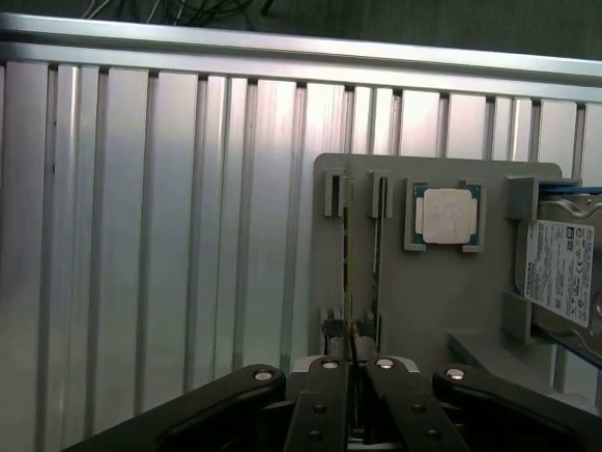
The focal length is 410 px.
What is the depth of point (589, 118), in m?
0.347
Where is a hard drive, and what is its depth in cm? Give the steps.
Pixel: (591, 252)
Opposite edges: (589, 195), (589, 360)
Size in pixels = 360 - 195 = 165 px
Physical size: about 10.0 cm
Distance from the camera = focal length * physical size / size in pixels = 410 * 10.0 / 165 = 24.8 cm
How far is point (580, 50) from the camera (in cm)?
118.9
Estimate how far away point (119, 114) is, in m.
0.329
